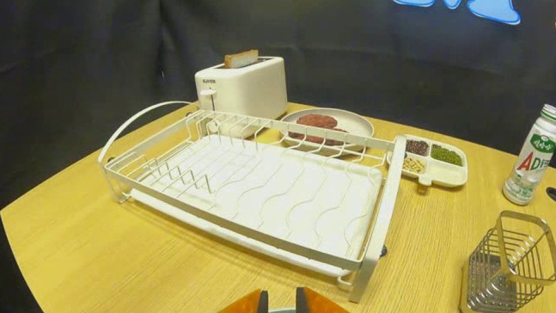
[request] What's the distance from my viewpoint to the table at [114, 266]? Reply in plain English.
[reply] Looks like 11.8 inches.
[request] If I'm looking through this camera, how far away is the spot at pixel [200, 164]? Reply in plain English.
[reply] About 19.0 inches from the camera.
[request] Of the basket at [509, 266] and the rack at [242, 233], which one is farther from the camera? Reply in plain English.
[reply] That's the rack.
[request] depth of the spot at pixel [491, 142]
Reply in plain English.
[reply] I'd say 23.9 inches.
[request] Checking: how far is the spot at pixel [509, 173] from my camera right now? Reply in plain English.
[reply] Roughly 17.2 inches from the viewpoint.
